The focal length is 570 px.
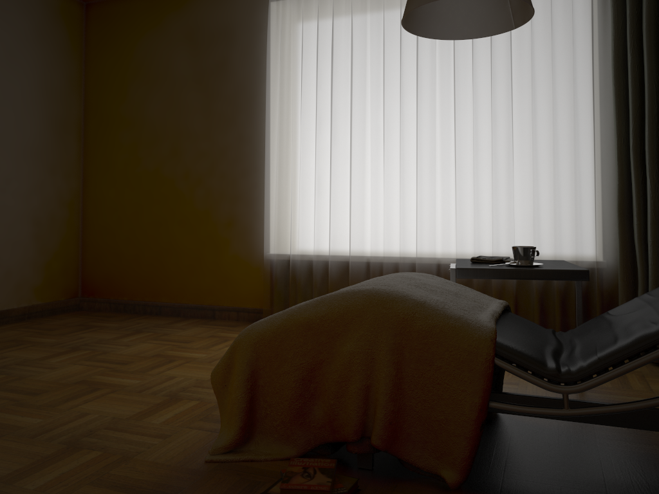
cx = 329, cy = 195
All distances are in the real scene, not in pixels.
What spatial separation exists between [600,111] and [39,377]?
3.12 m

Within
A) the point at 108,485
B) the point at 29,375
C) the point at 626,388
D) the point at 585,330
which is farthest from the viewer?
the point at 29,375

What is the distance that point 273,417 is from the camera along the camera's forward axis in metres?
1.73

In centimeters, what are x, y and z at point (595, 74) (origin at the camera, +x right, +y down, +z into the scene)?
(146, -67, 313)

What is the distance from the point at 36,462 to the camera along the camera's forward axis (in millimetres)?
1671

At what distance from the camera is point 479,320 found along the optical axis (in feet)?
5.25

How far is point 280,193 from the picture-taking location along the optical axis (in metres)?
3.80

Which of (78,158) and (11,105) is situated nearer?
(11,105)

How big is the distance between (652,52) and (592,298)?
1.32 meters

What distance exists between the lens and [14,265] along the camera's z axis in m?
3.97

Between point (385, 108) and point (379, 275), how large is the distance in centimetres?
105

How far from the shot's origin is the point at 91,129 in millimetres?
4536

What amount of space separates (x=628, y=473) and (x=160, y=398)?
1.66 meters

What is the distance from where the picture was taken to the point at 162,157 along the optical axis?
4275 mm

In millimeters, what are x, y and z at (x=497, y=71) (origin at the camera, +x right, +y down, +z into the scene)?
(981, -731, 3327)

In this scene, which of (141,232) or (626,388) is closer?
(626,388)

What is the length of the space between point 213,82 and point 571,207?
255 cm

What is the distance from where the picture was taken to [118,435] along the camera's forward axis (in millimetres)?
1883

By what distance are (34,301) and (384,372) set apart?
11.2ft

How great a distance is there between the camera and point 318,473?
1.43m

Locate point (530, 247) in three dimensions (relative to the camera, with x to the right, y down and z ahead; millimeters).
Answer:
(820, 210, 2317)

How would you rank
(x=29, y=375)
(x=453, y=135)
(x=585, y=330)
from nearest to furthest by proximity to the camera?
(x=585, y=330) < (x=29, y=375) < (x=453, y=135)

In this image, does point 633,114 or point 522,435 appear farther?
point 633,114
